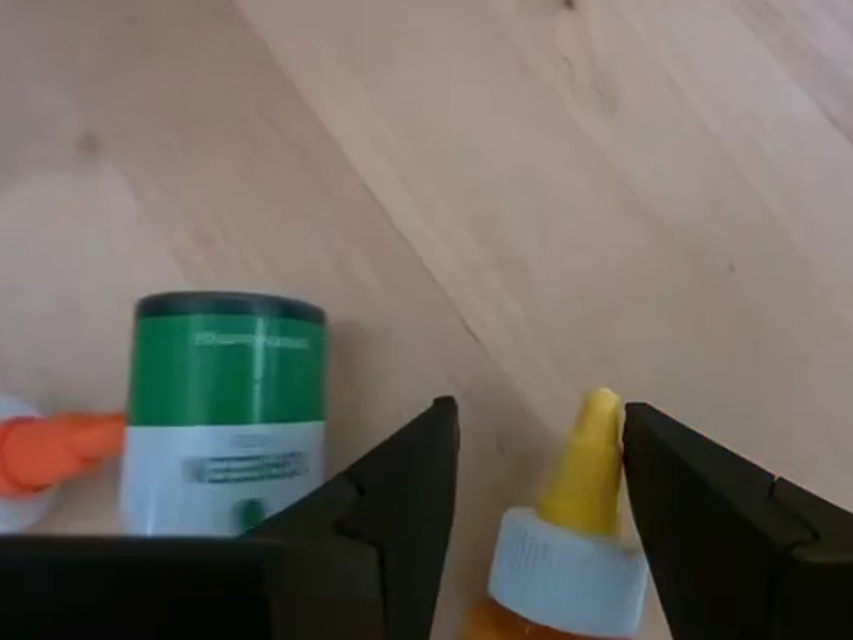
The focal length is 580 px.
[INFO] hand lateral shift for the green bottle near x=226, y=418: 54 mm to the left
[INFO] hand lateral shift for the white cap near x=567, y=555: 4 mm to the right
[INFO] Hand cam up/down from the gripper axis for the white cap near x=567, y=555: down
